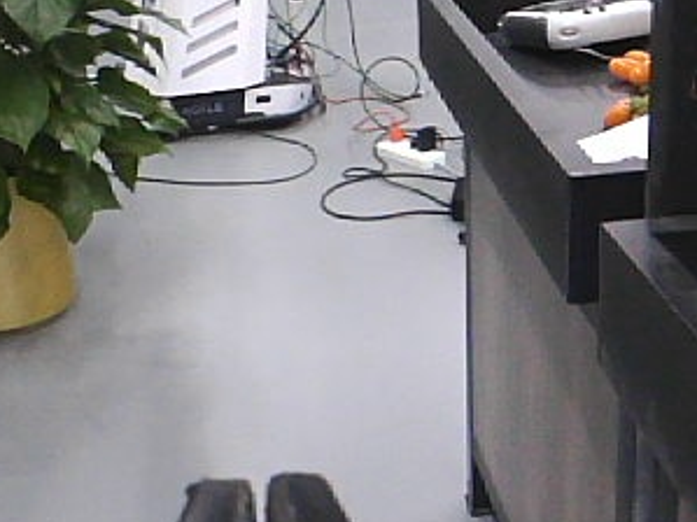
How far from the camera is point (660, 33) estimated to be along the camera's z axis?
74.9 cm

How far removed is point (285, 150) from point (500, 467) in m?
1.985

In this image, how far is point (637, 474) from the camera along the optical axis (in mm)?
892

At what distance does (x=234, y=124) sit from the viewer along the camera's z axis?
3549mm

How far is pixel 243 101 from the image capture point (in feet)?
11.487

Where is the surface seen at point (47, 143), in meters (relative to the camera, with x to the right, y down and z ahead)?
(-0.566, -0.222, 2.136)

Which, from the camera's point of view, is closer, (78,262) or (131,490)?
(131,490)

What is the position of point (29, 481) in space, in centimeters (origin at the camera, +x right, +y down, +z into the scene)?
(-51.7, 35.8, 183.2)

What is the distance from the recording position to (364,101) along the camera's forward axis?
378.3 centimetres

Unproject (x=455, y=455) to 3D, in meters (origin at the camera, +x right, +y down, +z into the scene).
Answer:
(0.168, 0.310, 1.853)

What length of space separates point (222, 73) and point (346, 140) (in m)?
0.430

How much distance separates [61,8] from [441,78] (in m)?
0.829

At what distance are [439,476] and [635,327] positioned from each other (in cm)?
112.1

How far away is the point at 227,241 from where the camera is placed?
8.987ft

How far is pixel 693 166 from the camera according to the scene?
0.768 meters

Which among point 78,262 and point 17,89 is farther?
point 78,262

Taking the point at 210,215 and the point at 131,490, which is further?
the point at 210,215

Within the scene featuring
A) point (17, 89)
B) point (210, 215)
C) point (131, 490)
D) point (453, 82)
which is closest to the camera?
point (453, 82)

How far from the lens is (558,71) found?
1.328m

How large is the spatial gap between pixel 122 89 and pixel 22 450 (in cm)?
73.9

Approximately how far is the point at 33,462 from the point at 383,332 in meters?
0.725

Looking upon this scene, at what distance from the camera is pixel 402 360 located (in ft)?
7.062

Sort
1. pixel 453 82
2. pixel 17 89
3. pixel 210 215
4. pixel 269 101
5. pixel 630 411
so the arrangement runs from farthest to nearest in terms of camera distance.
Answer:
pixel 269 101
pixel 210 215
pixel 17 89
pixel 453 82
pixel 630 411
